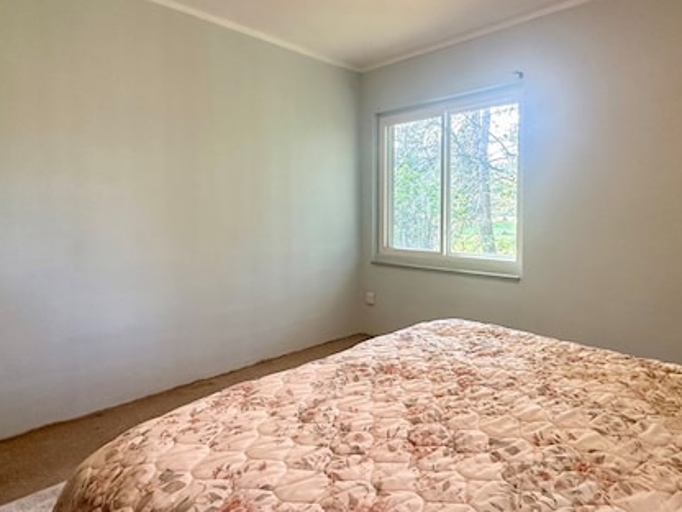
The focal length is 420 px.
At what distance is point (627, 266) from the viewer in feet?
7.46

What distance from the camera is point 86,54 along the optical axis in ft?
7.61

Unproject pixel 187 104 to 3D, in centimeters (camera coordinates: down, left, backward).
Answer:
(-98, 96, -269)

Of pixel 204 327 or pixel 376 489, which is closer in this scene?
pixel 376 489

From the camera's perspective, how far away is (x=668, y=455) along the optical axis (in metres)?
0.83

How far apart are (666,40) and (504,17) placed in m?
0.95

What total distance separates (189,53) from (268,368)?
7.19 feet

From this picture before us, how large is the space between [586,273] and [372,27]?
2.14m

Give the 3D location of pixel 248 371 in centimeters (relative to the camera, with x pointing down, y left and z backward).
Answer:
(80, 64, -311)

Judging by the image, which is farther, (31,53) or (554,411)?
(31,53)

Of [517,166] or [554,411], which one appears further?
[517,166]

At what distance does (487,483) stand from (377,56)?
130 inches

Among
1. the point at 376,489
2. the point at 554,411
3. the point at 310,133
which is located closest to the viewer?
the point at 376,489

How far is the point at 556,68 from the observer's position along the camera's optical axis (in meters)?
2.44

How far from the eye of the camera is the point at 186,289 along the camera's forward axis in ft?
9.27

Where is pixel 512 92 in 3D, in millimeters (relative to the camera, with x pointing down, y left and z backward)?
(-1113, -1170, -2694)

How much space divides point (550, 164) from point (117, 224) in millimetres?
2628

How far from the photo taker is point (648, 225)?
2.18m

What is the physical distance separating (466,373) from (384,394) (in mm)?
298

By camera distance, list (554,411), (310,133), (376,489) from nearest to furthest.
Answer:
(376,489)
(554,411)
(310,133)

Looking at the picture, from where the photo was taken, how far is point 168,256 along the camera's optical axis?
2726 mm

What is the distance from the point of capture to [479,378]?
1.25 m

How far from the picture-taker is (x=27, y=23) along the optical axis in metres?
2.14
